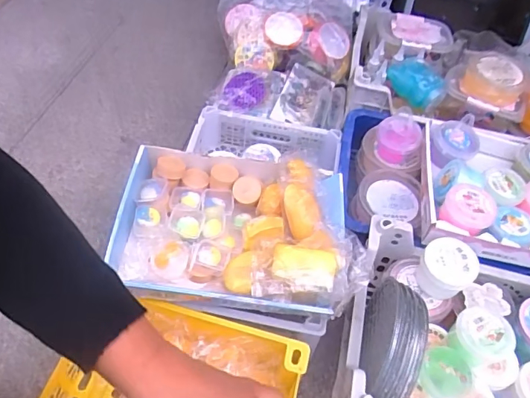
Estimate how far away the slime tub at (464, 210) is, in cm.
65.2
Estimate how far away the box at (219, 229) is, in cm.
63.7
